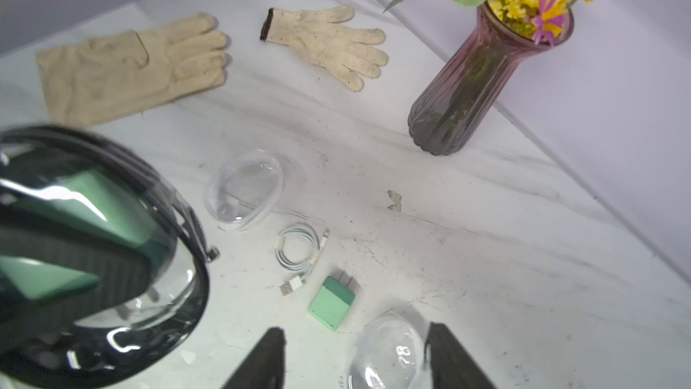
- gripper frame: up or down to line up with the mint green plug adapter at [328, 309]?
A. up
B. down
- B
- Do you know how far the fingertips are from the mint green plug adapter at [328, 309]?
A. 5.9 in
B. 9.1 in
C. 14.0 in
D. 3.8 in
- B
